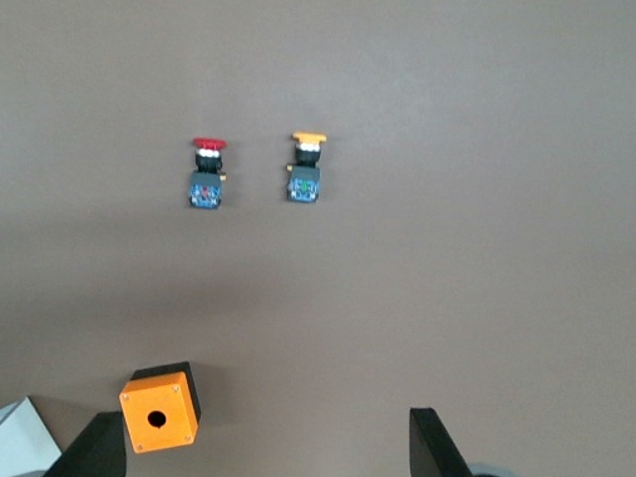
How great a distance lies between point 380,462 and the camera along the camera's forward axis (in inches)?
25.77

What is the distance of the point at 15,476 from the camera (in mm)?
516

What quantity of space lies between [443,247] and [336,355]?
0.628ft

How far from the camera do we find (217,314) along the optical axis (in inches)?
23.65

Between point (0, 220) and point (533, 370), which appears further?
point (533, 370)

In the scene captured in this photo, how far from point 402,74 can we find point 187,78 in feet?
0.813

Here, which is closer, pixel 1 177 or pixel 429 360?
pixel 1 177

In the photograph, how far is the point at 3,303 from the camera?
0.576 m

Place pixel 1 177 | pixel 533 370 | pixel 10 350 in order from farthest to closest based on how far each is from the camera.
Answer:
pixel 533 370
pixel 10 350
pixel 1 177

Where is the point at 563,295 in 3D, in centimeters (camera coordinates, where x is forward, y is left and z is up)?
(63.3, -31.6, -7.3)

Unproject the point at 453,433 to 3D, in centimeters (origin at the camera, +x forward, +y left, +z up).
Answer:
(65.5, -18.2, -26.2)

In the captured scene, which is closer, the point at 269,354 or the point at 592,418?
the point at 269,354

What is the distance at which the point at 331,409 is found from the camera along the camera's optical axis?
63.5 cm

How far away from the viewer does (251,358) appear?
61.4 cm

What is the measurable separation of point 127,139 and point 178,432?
34.7 cm

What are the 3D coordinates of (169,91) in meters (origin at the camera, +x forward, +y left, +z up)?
(0.551, 0.170, 0.170)

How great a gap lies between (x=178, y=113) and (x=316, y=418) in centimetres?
42.1

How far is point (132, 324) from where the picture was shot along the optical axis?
594 millimetres

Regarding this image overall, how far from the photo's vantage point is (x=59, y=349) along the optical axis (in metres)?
0.591

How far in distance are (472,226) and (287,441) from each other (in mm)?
366

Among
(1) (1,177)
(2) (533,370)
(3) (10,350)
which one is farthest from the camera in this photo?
(2) (533,370)

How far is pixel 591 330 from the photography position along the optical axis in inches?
25.39

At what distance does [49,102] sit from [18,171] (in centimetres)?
8.9
